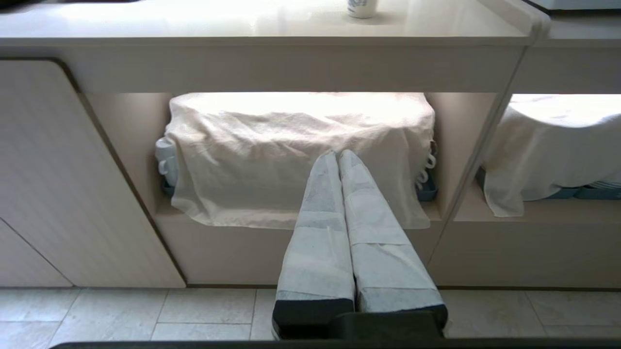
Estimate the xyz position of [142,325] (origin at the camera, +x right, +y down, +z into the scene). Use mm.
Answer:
(-589, 515, 1084)

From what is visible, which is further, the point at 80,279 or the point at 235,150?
the point at 80,279

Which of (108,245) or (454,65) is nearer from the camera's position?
(454,65)

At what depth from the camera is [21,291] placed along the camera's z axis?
117.6 cm

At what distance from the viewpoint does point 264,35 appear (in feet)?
1.75

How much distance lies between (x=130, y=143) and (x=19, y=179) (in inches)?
11.11

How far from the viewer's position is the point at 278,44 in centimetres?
54.0

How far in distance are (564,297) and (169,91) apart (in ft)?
4.77

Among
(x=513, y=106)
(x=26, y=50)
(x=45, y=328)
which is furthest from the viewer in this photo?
(x=45, y=328)

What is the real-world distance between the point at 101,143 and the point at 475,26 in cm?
79.1

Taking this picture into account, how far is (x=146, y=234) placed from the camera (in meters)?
0.92

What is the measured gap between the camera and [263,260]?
3.386 feet

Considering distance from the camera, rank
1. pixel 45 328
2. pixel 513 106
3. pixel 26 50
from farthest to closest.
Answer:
pixel 45 328 > pixel 513 106 > pixel 26 50

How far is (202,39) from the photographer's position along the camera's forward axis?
1.759 ft

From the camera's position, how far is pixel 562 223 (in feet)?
2.91

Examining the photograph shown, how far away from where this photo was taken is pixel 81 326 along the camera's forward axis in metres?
1.08

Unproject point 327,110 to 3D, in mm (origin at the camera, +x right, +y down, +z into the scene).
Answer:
(44, -194, 902)

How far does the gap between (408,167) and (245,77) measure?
19.33 inches

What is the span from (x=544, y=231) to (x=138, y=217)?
115.8cm

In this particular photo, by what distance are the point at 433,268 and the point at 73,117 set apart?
3.523ft

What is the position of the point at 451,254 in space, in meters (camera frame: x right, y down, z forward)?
(0.442, 0.242, 0.998)

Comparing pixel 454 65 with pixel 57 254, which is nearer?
pixel 454 65

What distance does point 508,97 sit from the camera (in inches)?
24.28
